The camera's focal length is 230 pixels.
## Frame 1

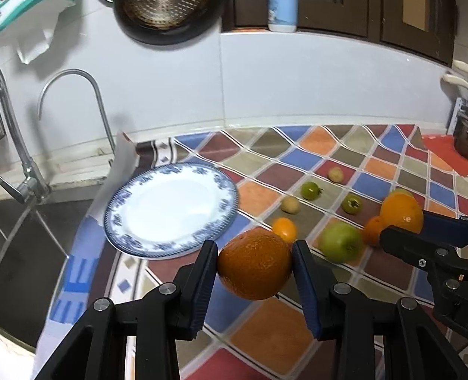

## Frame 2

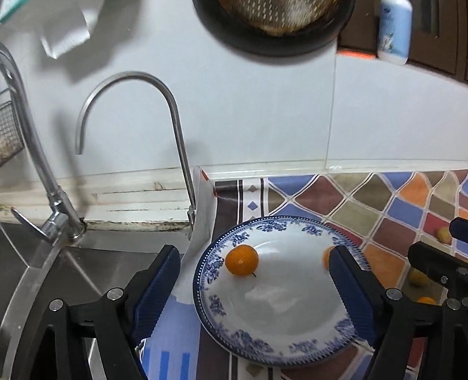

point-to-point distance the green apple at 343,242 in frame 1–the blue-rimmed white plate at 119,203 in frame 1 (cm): 34
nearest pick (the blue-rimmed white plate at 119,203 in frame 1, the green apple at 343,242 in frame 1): green apple
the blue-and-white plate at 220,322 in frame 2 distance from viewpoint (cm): 21
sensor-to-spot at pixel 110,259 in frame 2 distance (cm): 33
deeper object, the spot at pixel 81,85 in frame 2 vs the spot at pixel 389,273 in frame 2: spot at pixel 81,85 in frame 2
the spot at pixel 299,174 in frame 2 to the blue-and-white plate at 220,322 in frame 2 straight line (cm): 26
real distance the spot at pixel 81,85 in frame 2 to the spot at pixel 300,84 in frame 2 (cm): 37
